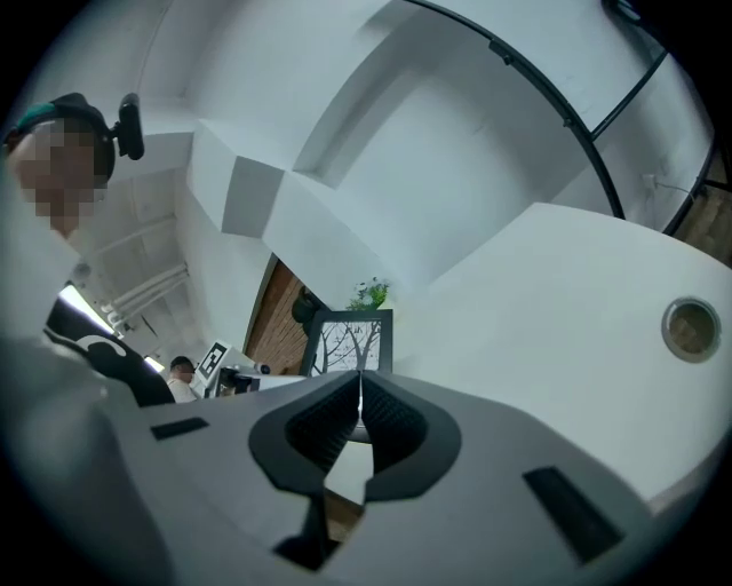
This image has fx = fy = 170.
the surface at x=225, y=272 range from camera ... 1292 mm
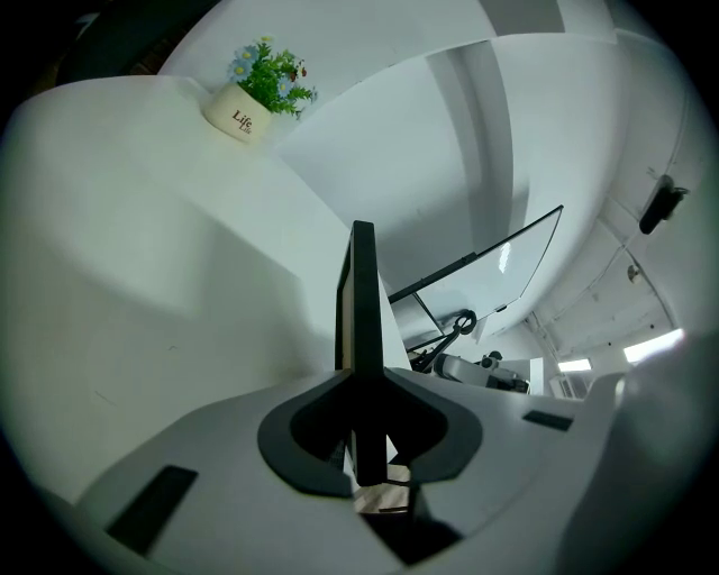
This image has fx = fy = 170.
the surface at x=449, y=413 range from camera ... 48 mm
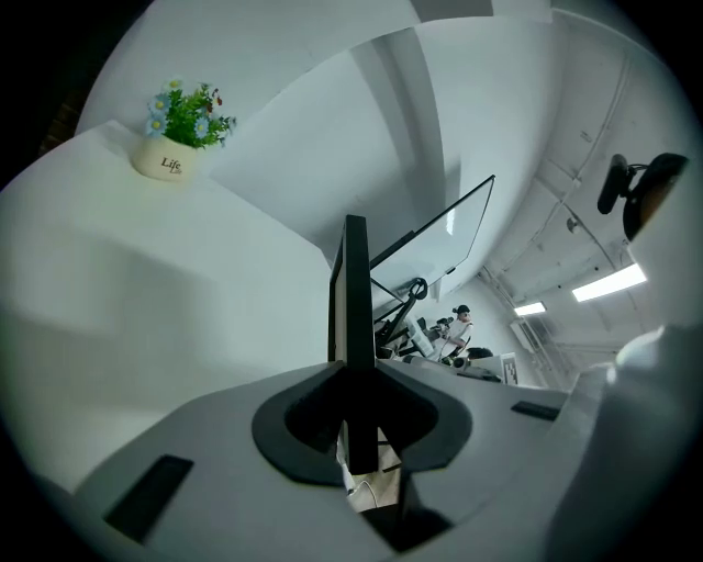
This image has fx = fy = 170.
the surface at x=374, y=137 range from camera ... 566 mm
